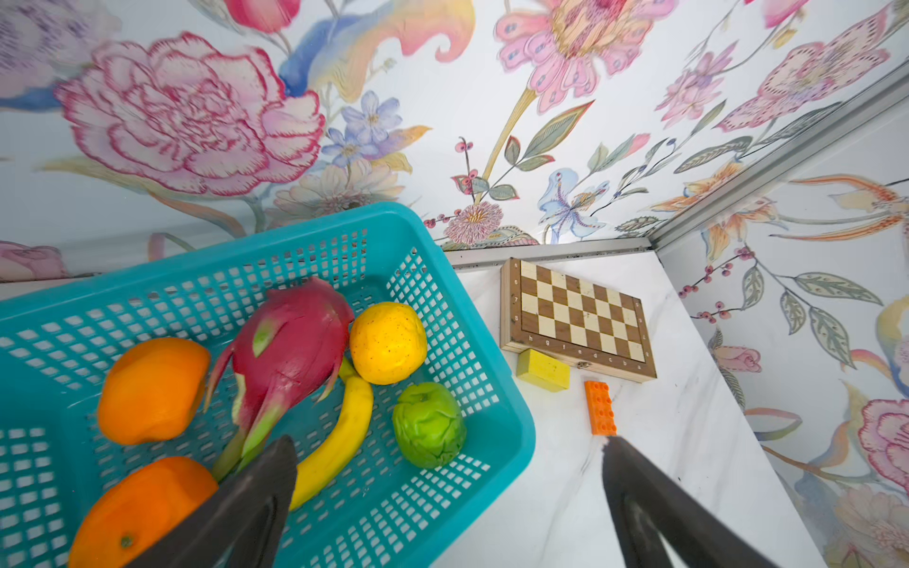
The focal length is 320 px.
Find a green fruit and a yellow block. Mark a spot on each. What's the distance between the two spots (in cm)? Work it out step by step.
Green fruit: pixel (431, 430), depth ≈ 28.3 cm
Yellow block: pixel (544, 371), depth ≈ 39.7 cm
Offset across the image ≈ 13.6 cm
Depth offset = 39.7 - 28.3 = 11.4 cm
Total distance = √(offset across the image² + depth offset²) = √(13.6² + 11.4²) = 17.7 cm
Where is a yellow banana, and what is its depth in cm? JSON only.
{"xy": [323, 464], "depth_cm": 27.1}
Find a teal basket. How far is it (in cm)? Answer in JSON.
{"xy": [393, 511], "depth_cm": 26.5}
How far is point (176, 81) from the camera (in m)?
0.206
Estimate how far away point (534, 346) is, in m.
0.407
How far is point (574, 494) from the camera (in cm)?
37.6
